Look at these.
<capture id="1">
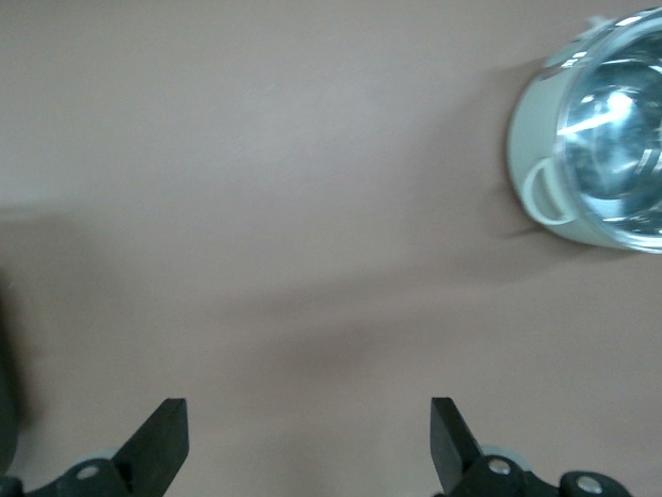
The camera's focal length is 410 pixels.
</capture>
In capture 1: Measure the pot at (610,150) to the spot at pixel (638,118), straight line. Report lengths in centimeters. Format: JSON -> {"answer_cm": 4.8}
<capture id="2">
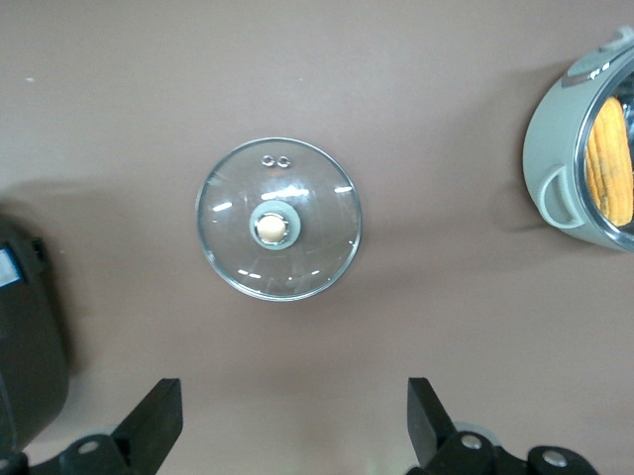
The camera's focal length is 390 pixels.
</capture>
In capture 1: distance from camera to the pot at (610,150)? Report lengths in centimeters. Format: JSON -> {"answer_cm": 49.2}
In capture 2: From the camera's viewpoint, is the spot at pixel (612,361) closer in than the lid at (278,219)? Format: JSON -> {"answer": false}
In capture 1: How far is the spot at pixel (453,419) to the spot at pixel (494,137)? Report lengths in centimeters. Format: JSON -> {"answer_cm": 47.8}
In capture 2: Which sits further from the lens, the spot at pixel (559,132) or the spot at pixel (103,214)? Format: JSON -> {"answer": "spot at pixel (103,214)"}
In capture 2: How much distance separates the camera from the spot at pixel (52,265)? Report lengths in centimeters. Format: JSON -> {"answer_cm": 58.7}
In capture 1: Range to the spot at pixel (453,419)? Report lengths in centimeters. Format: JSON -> {"answer_cm": 13.0}
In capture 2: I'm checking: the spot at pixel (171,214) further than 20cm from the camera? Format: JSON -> {"answer": true}
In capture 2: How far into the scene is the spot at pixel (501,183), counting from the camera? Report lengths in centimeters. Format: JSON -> {"answer_cm": 53.5}
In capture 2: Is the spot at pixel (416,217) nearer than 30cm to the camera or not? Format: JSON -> {"answer": false}
